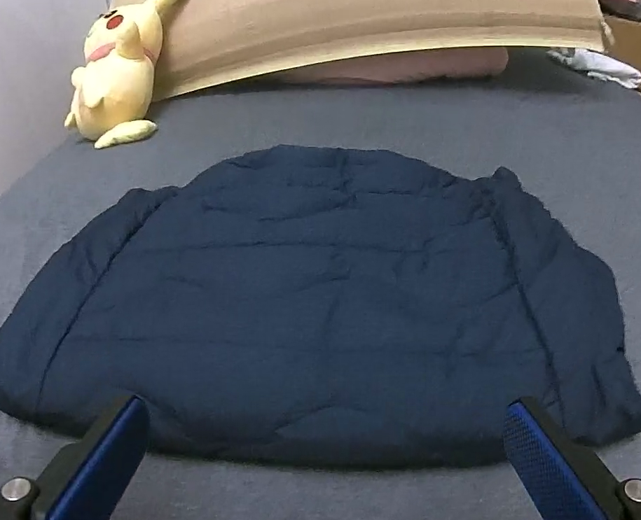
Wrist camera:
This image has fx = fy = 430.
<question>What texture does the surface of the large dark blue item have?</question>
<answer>Quilted and puffy, with stitched seams</answer>
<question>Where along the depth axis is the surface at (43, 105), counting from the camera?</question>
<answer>Around 1.509 metres</answer>
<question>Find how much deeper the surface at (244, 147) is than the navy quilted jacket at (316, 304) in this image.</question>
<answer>Around 0.348 metres</answer>
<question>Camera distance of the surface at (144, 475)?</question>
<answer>Around 0.249 metres</answer>
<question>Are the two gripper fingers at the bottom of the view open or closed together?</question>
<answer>The gripper fingers are open, with a wide gap between them.</answer>
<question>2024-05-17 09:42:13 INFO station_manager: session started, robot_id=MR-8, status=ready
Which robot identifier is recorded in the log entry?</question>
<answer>MR-8</answer>
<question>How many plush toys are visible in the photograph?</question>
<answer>There is one plush toy visible.</answer>
